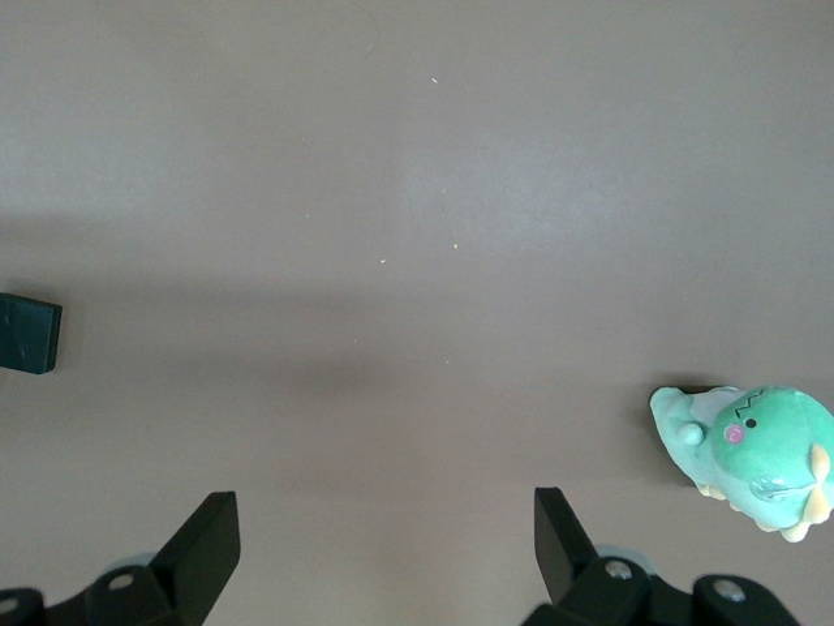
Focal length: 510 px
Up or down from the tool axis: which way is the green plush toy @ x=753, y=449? In the gripper's own frame, the vertical direction toward the green plush toy @ x=753, y=449 is down.
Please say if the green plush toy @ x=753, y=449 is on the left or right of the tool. The green plush toy @ x=753, y=449 lies to the gripper's right.
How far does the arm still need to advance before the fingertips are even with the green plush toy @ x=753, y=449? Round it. In the pointing direction, the distance still to close between the jaws and the green plush toy @ x=753, y=449 is 26 centimetres.
